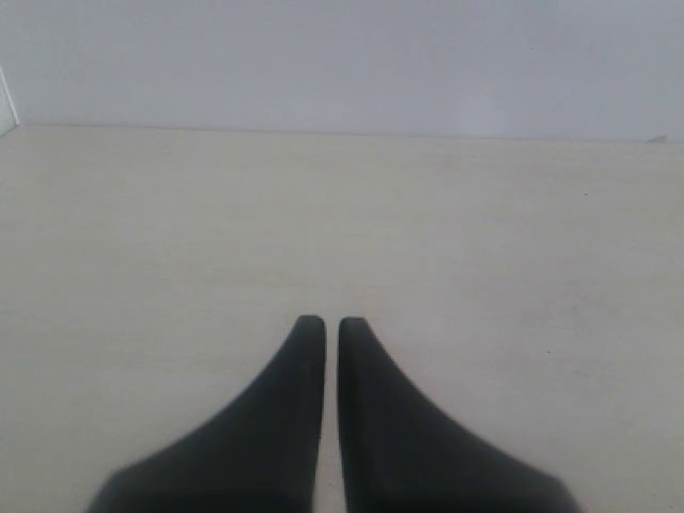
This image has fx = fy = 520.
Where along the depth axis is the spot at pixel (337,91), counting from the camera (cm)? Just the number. 63.1
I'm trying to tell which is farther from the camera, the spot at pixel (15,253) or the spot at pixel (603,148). spot at pixel (603,148)
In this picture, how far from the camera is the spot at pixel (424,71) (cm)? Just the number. 61.3
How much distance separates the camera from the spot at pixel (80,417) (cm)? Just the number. 31.5
